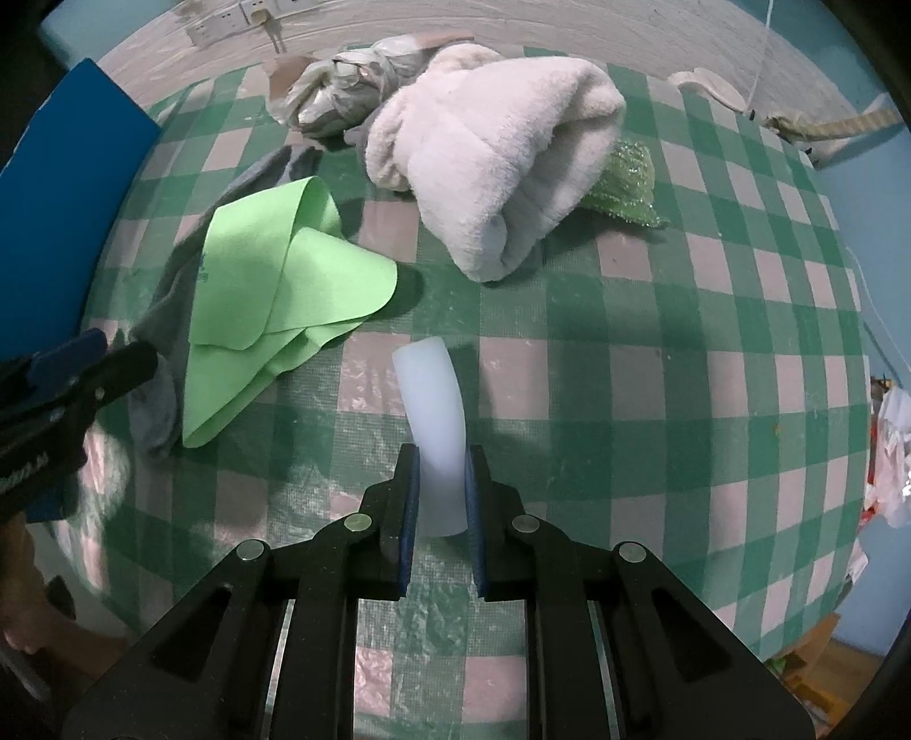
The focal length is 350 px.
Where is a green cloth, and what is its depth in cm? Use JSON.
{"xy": [283, 286], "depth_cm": 13.0}
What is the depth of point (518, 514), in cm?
8.3
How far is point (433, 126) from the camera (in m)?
0.105
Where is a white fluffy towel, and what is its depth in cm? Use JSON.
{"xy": [498, 145], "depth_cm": 8.3}
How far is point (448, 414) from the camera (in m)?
0.122
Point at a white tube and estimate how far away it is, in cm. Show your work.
Pixel: (428, 383)
Edges: (421, 340), (450, 535)
Size in pixels = sqrt((450 - 421)^2 + (535 - 340)^2) = 197 px
Actual size ≈ 7.2 cm
Distance = focal length * actual size / size in pixels = 350 * 7.2 / 197 = 12.8 cm
